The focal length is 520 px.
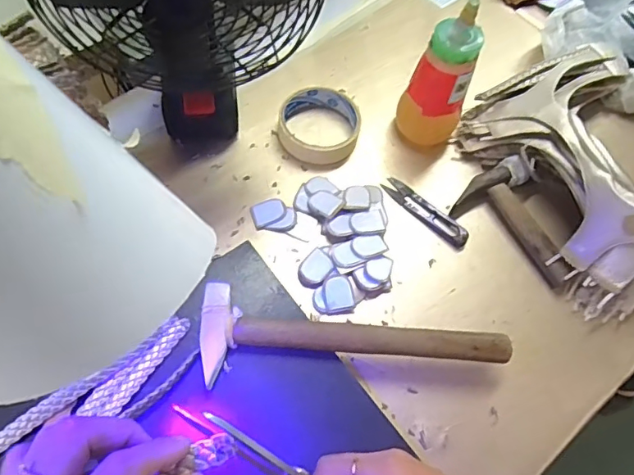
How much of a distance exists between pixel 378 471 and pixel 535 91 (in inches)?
16.36

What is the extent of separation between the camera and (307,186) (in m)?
0.519

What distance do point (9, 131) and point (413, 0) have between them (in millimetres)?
656

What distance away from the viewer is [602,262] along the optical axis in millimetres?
473

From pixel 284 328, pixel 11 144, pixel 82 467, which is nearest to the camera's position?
pixel 11 144

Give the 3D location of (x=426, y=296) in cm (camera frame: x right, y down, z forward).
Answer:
(10.1, 5.5, 48.6)

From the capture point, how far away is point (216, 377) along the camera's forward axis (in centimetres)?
40.2

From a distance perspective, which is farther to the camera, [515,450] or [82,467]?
[515,450]

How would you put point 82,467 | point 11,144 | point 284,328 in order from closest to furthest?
point 11,144
point 82,467
point 284,328

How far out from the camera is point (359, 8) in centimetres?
65.3

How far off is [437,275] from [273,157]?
8.04 inches

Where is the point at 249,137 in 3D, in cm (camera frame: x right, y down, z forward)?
(-7.2, -10.7, 54.9)

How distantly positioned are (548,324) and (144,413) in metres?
0.358

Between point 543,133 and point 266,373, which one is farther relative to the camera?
point 543,133

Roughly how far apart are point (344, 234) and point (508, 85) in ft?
0.802

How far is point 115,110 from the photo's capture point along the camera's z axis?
1.743 feet

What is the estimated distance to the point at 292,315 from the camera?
1.435ft

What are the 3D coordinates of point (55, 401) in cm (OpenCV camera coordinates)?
(-19.5, 12.2, 37.7)

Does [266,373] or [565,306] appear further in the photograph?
[565,306]

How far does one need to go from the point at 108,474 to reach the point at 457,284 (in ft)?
1.205

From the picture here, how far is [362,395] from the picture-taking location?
0.414m

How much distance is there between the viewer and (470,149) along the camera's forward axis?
553 mm

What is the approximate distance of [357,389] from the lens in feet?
1.366
